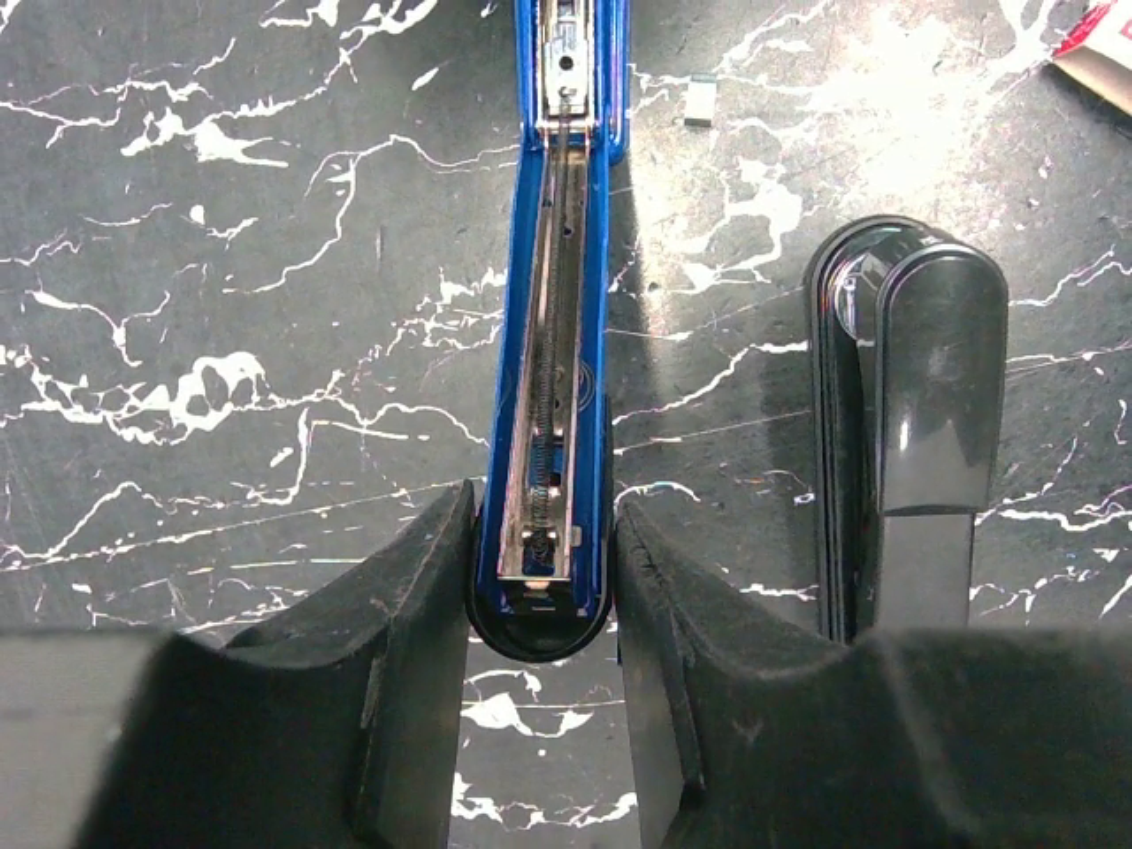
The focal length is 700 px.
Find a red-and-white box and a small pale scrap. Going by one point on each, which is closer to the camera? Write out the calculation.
Red-and-white box: pixel (1093, 53), depth ≈ 17.6 cm
Small pale scrap: pixel (701, 87), depth ≈ 20.6 cm
Comparison: 17.6 < 20.6
Answer: red-and-white box
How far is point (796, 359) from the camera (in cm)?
21.6
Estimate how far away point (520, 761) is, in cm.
26.1
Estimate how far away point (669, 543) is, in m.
0.114
